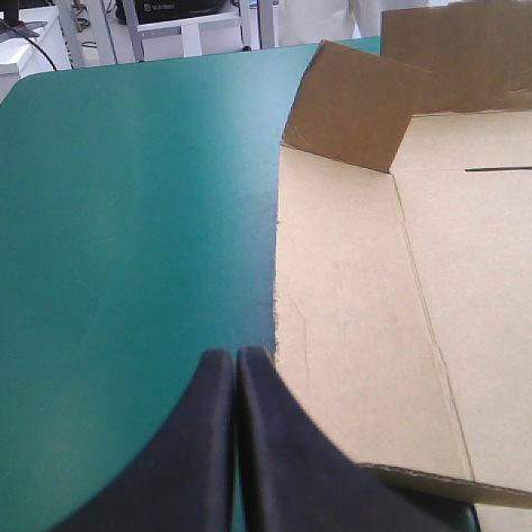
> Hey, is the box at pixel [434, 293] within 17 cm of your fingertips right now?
No.
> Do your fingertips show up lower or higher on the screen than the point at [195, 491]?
Higher.
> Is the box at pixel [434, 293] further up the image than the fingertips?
Yes.
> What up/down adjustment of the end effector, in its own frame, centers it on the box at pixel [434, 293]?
Down 9.0 cm.
